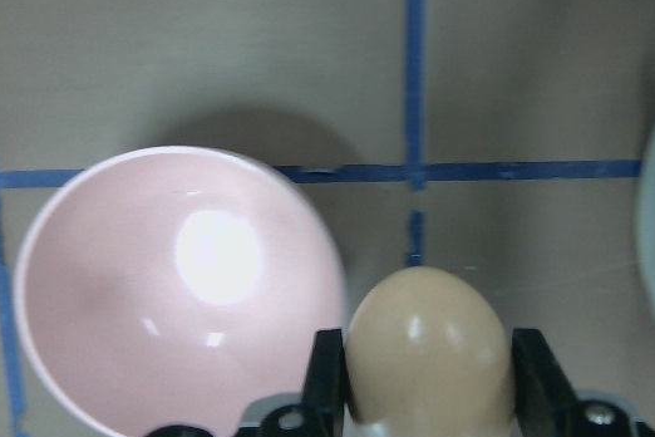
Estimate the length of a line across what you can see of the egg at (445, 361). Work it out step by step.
Physical size ≈ 4.0 cm
Opposite edges: (346, 361), (511, 361)
Size in the image = 511 − 346 = 165 px
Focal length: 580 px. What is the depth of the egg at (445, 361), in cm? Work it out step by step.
Depth = focal length × physical size ÷ size in the image = 580 × 4.0 ÷ 165 = 14.1 cm
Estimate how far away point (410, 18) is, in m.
0.309
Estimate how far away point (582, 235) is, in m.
0.331
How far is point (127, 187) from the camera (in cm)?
28.7
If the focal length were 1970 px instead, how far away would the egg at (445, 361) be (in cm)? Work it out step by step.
Depth = focal length × physical size ÷ size in the image = 1970 × 4.0 ÷ 165 = 47.8 cm
